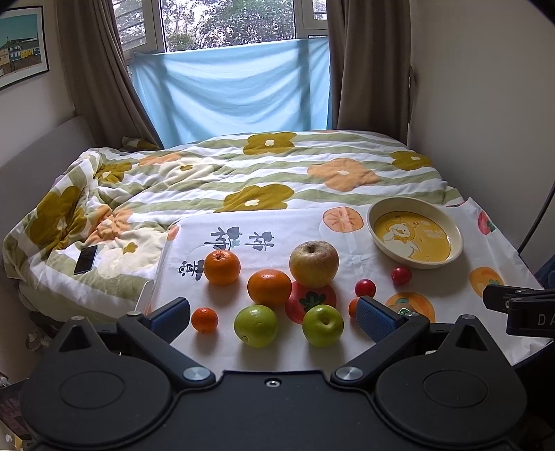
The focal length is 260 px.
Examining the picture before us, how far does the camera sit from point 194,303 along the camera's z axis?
0.380 m

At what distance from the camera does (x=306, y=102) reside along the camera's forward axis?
5.064 ft

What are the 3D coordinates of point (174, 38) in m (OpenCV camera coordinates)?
(-0.634, -1.307, 1.195)

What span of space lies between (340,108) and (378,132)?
0.994ft

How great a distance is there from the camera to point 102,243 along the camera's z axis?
32.12 inches

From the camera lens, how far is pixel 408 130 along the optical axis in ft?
4.609

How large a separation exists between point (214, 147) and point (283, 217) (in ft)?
3.156

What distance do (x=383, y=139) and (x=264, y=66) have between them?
0.866 metres

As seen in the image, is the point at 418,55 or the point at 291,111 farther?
the point at 291,111

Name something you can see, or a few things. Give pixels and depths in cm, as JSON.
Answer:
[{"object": "yellow-brown apple", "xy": [314, 264], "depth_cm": 35.5}, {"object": "flowered quilt", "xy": [243, 173], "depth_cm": 108.8}, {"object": "small mandarin", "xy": [205, 320], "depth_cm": 32.6}, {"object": "yellow duck bowl", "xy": [458, 239], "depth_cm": 39.9}, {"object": "white printed cloth", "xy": [347, 350], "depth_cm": 30.6}, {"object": "phone", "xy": [86, 259], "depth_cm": 73.2}]

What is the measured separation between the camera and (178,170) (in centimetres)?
112.7

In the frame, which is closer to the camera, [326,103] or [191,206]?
[191,206]

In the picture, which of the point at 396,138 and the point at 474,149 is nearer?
the point at 474,149

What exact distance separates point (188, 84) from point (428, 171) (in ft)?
4.901

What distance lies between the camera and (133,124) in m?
1.466

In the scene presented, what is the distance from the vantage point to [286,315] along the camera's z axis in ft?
1.169

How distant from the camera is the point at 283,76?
1420mm

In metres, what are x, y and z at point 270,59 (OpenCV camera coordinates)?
(-0.019, -1.143, 1.340)
